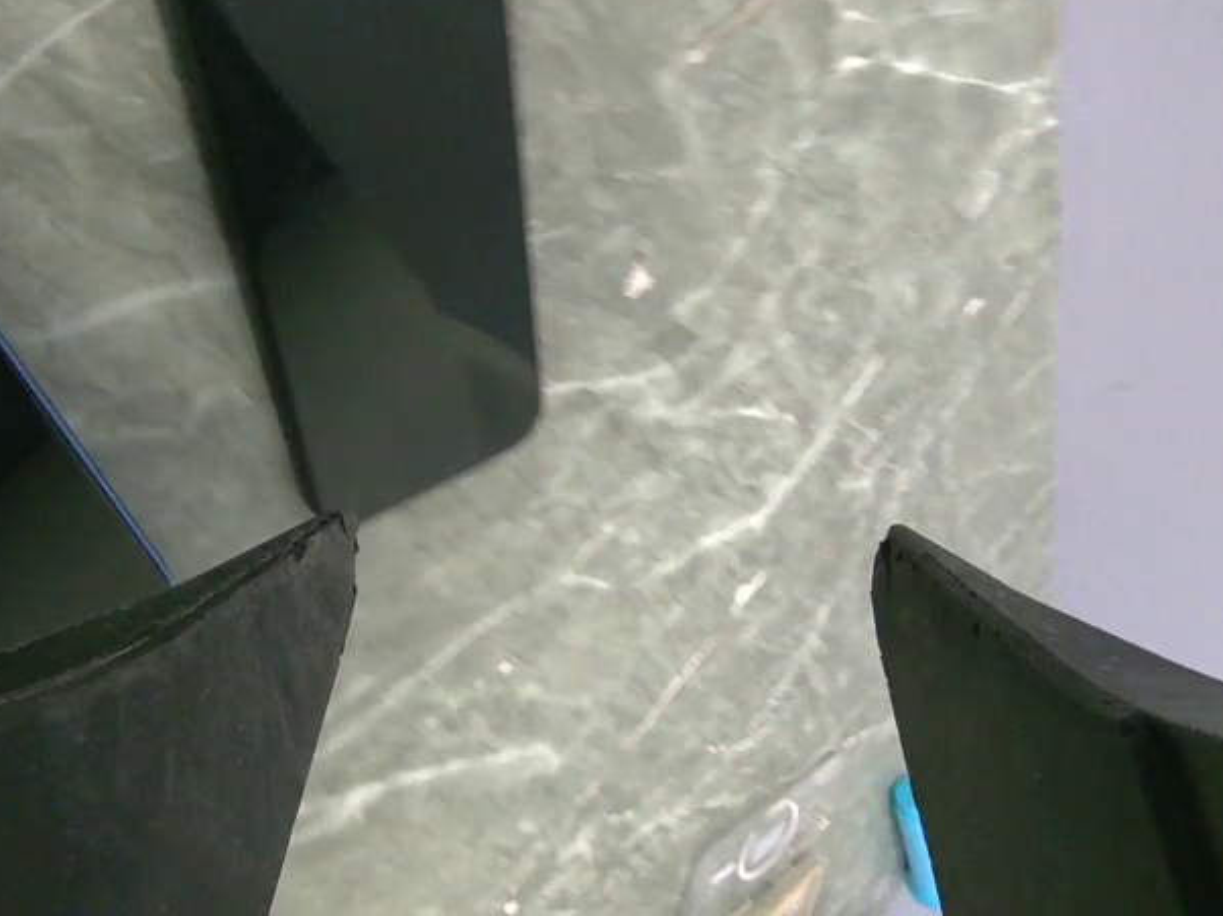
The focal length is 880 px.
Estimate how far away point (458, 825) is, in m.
0.31
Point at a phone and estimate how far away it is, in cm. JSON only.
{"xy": [338, 33], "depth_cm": 17.5}
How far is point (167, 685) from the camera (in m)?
0.09
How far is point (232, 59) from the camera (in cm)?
16.4
